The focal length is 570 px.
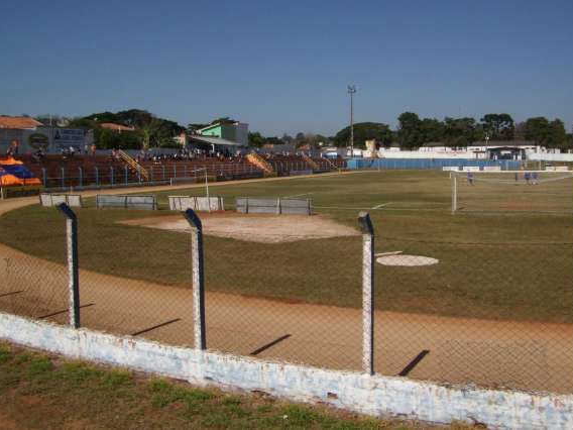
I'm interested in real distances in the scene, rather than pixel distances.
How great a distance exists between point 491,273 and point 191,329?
749cm

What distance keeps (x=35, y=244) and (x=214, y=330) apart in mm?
11626

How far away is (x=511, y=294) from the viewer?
443 inches

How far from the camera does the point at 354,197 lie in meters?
41.3

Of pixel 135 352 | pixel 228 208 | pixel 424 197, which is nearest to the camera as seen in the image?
pixel 135 352

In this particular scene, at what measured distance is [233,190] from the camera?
5284 centimetres

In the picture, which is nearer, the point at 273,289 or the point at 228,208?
the point at 273,289

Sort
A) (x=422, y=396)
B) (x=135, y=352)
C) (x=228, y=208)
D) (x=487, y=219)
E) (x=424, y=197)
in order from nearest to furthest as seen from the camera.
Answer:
1. (x=422, y=396)
2. (x=135, y=352)
3. (x=487, y=219)
4. (x=228, y=208)
5. (x=424, y=197)

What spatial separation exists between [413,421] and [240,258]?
10155 mm

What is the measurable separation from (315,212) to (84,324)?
20.5 m

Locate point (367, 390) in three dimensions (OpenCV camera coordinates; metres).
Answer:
(0.88, 1.89, 6.19)

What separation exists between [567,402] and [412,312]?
4.61 meters

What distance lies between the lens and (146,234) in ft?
68.2

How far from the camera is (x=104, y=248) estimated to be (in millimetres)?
17514

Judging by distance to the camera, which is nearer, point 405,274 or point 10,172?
point 405,274

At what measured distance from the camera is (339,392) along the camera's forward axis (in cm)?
633

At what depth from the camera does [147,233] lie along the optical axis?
21.1m

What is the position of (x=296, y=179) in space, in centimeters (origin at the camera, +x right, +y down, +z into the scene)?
(127, -473, 7574)

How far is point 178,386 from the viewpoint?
7.02m

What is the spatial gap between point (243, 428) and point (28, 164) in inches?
2013

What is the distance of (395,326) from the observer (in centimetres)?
931

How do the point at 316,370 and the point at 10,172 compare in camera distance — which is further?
the point at 10,172

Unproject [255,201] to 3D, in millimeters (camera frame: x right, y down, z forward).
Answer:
(-1514, -670, 28243)
